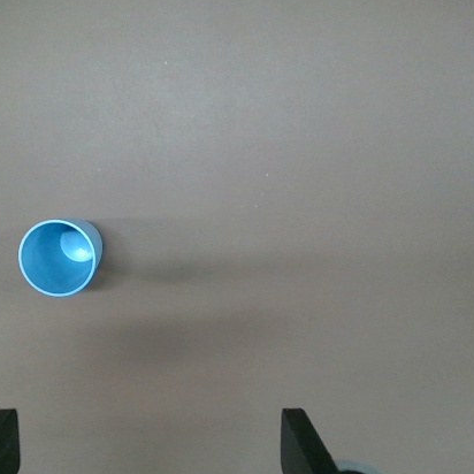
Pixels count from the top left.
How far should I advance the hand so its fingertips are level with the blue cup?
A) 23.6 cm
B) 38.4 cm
B
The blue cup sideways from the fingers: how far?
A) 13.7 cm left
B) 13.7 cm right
A
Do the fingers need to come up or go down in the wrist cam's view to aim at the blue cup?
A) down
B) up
B
